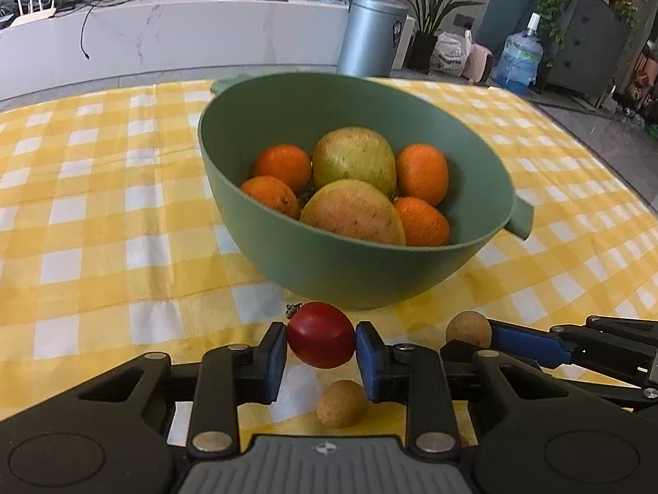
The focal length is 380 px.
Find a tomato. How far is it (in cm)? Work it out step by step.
Position in the image: (320, 334)
Edges: (320, 302), (320, 368)
Apparent span = 368 - 302 = 66 px
Real span ≈ 2.8 cm
Distance = focal length × real span / apparent span = 380 × 2.8 / 66 = 16.1 cm
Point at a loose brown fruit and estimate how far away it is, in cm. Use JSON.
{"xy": [341, 403], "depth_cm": 16.8}
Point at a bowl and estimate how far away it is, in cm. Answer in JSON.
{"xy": [334, 268], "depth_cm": 17.1}
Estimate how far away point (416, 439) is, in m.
0.062
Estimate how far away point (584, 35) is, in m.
2.128
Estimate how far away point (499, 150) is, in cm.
44.4
